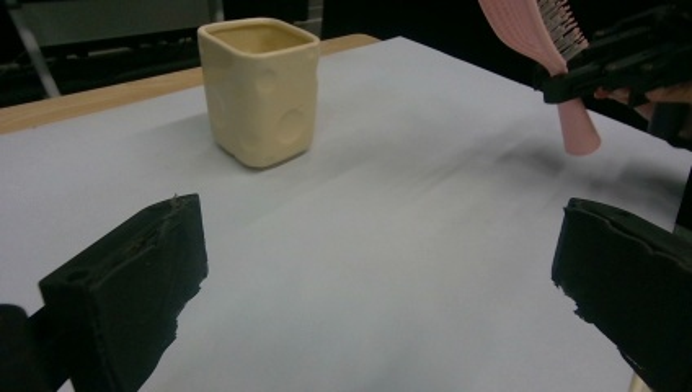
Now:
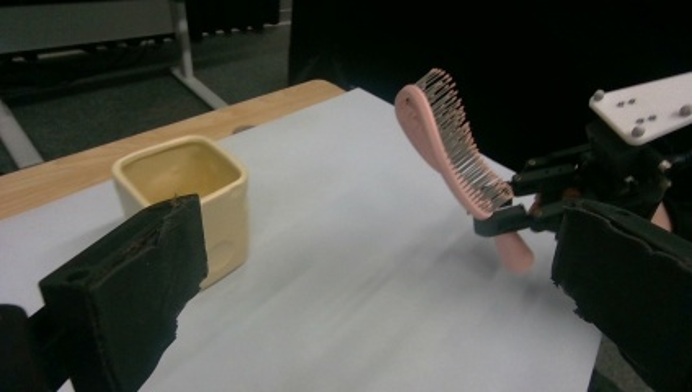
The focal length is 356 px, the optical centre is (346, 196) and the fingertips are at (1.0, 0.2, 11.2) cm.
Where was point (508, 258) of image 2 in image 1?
[574, 135]
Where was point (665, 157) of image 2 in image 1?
out of view
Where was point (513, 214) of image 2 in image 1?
[585, 73]
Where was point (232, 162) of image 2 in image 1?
[304, 33]
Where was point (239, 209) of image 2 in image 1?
[310, 76]
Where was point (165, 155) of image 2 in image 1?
[244, 32]
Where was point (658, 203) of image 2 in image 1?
out of view
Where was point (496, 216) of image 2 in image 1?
[569, 76]
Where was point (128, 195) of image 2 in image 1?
[217, 46]
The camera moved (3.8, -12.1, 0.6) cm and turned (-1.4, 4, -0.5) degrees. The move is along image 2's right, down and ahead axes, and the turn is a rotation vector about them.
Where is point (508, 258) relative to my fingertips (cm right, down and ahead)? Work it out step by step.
In image 1: (574, 135)
Lens distortion: small
Corrected for the turn = (574, 135) rotated by (1.4, -4, 0.5) degrees = (542, 130)
Disparity in y = 130 - 258 = -128 px
Pixels from centre = 130 - 196 = -66 px
Depth = (focal length * move down - pixels from centre * move ahead) / disparity = (356 * (-12.1) - (-66) * 0.6) / (-128) = (-4307.6 - (-39.6)) / (-128) = -4268 / (-128) = 33.3 cm
Right of the camera ~ 15.4 cm
Down from the camera ~ 5.9 cm
From the fingertips = (right, down, depth) - fingertips = (15.4, 5.9, 33.3) - (1.0, 0.2, 11.2) = (14.4, 5.7, 22.1) cm
Between the fingers? no
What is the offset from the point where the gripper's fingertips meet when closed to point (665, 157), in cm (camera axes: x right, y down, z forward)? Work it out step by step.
In image 1: out of view, so can't triangulate
Depth by eye ~ 24.4 cm
Right of the camera ~ 22.2 cm
Down from the camera ~ -2.7 cm
From the fingertips = (right, down, depth) - fingertips = (22.2, -2.7, 24.4) - (1.0, 0.2, 11.2) = (21.2, -2.9, 13.2) cm
Between the fingers? no
